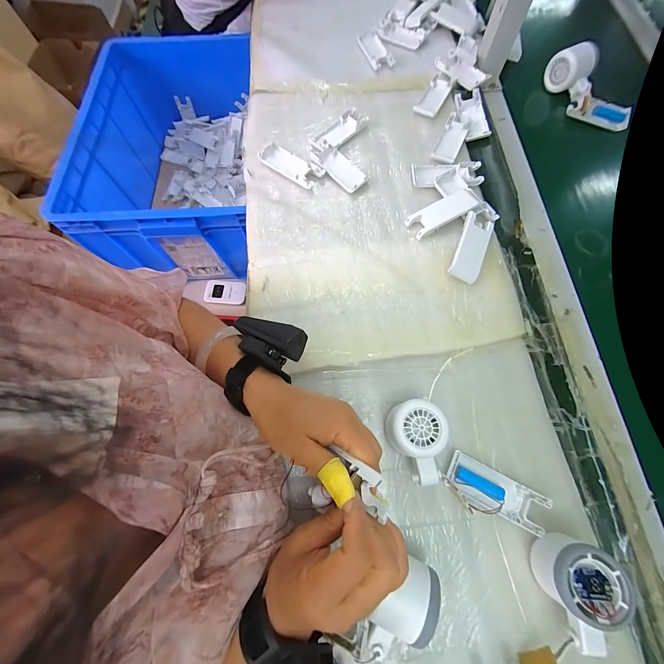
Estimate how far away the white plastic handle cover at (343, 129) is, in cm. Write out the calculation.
Edges: (318, 149), (360, 115)
True size ≈ 9.1 cm
Size in pixels = √((360 - 318)² + (149 - 115)²) = 54 px
Focal length ≈ 290 px
Distance = focal length · true size / size in pixels = 290 · 9.1 / 54 = 48.9 cm
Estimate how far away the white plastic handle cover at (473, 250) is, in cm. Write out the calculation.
Edges: (486, 207), (462, 281)
True size ≈ 10.7 cm
Size in pixels = √((486 - 462)² + (281 - 207)²) = 78 px
Distance = focal length · true size / size in pixels = 290 · 10.7 / 78 = 39.8 cm
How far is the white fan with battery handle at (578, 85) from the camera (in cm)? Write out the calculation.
Edges: (568, 47), (616, 132)
True size ≈ 16.9 cm
Size in pixels = √((616 - 568)² + (132 - 47)²) = 98 px
Distance = focal length · true size / size in pixels = 290 · 16.9 / 98 = 50.0 cm
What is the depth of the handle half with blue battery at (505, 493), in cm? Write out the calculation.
Edges: (445, 477), (545, 531)
True size ≈ 12.0 cm
Size in pixels = √((545 - 445)² + (531 - 477)²) = 114 px
Distance = focal length · true size / size in pixels = 290 · 12.0 / 114 = 30.5 cm
